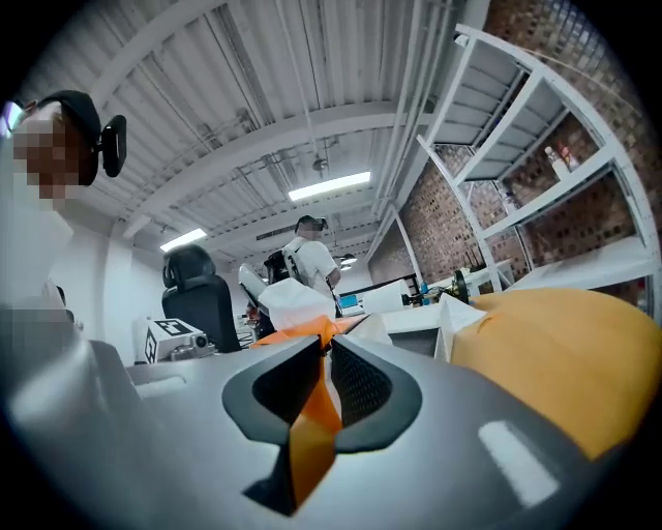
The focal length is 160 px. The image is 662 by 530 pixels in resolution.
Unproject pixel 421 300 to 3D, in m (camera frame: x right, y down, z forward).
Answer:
(0.347, 0.154, 0.540)

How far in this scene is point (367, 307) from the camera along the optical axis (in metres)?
0.605

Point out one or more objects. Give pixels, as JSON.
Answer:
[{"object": "orange wrapper", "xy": [310, 414]}]

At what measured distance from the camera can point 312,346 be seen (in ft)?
0.316

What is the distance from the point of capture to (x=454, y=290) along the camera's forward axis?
422 mm

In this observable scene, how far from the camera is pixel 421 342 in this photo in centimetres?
22.6

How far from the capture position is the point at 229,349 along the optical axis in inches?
18.25

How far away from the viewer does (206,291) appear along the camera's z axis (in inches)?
18.87

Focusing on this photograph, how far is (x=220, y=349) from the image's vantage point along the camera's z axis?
45.7 cm

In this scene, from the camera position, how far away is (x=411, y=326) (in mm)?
240
